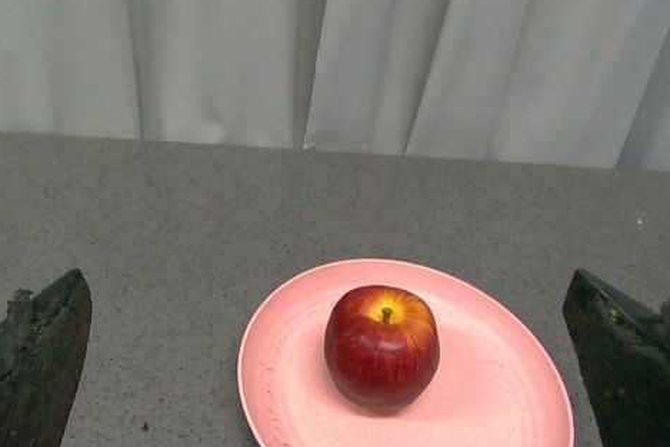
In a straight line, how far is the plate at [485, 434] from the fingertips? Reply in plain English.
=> The plate is located 34.5 centimeters from the end effector's fingertips.
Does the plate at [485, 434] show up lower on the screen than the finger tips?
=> Yes.
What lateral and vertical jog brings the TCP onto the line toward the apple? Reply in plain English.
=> To line the gripper up with the apple, it should move 6.2 centimeters right and 19.7 centimeters down.
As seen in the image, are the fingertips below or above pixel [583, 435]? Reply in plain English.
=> In the image, the fingertips are above pixel [583, 435].
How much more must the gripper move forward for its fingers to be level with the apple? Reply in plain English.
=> Along the tool axis, the apple sits beyond the tool tip by 17.8 centimeters.
